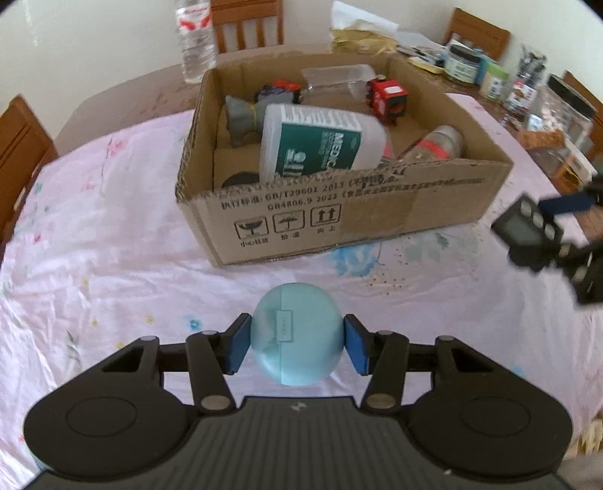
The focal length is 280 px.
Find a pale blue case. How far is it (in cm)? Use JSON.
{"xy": [298, 334], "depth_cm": 13.0}
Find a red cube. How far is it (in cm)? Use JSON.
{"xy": [388, 98], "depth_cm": 25.3}
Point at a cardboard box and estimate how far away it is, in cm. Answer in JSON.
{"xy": [339, 211], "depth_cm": 18.0}
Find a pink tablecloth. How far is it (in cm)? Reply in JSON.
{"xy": [113, 234], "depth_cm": 22.6}
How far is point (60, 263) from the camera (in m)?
0.208
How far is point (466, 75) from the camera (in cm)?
40.8
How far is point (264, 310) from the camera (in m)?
0.140
